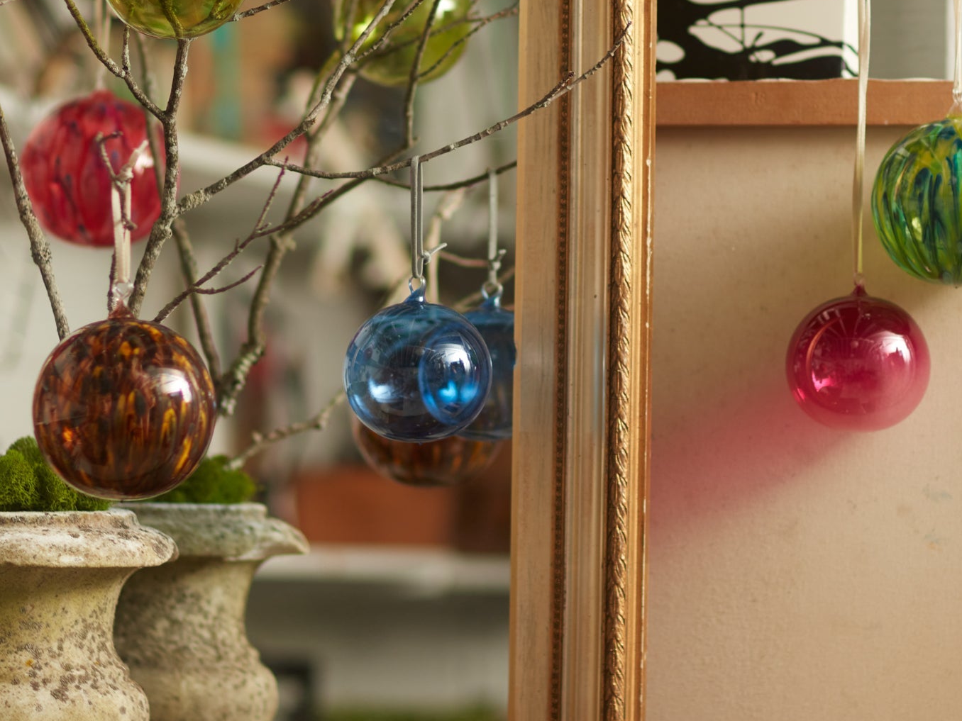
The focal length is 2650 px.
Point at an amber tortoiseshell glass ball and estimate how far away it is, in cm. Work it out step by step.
Location: (124, 408)
Opposite edges: (101, 495), (146, 320)
Span in pixels = sqrt((146 - 101)**2 + (495 - 320)**2) = 181 px
Real span ~ 9.9 cm
Depth = focal length * real span / span in pixels = 2650 * 9.9 / 181 = 144.9 cm
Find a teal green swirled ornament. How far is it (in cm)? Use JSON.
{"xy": [956, 202], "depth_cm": 156.4}
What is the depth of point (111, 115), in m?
1.715
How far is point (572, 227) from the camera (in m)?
1.622
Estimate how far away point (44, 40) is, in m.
1.751
